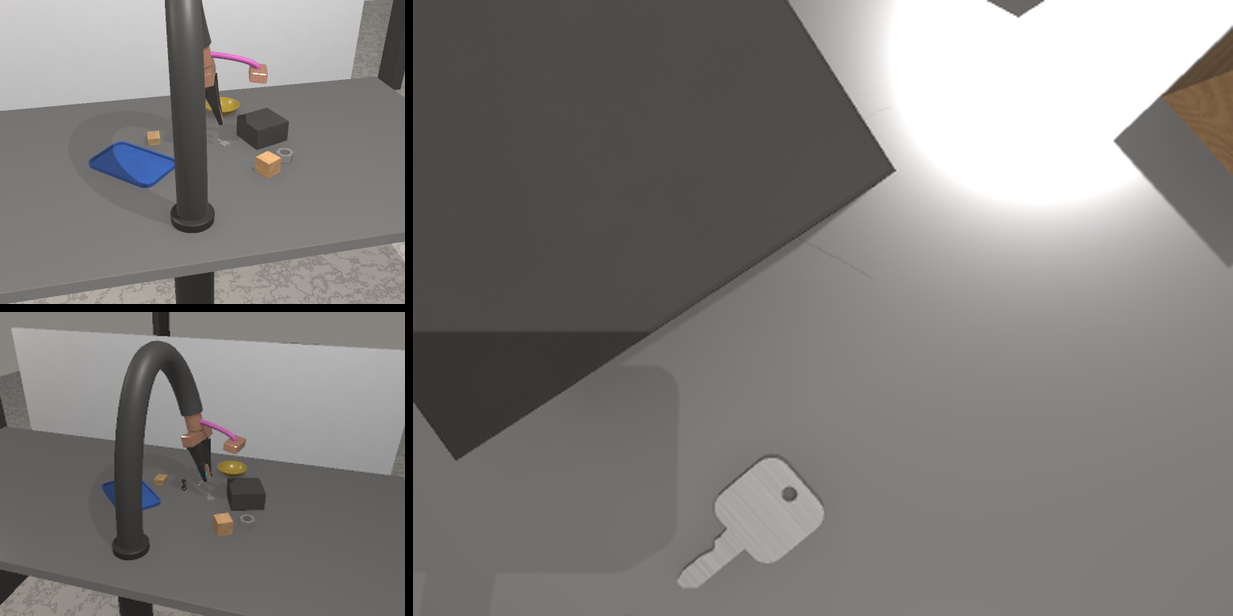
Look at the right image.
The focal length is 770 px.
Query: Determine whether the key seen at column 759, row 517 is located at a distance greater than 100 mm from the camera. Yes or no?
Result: Yes
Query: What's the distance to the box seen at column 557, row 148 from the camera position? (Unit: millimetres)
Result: It's 131 mm away.
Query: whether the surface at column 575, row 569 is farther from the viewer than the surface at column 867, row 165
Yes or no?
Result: Yes
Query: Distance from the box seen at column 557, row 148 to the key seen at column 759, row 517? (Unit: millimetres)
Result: Close to 106 mm.
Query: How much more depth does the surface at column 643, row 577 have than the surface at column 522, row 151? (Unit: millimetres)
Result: Estimated 69 mm.
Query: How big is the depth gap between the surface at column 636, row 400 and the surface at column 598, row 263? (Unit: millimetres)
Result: The surface at column 636, row 400 is farther by 62 mm.
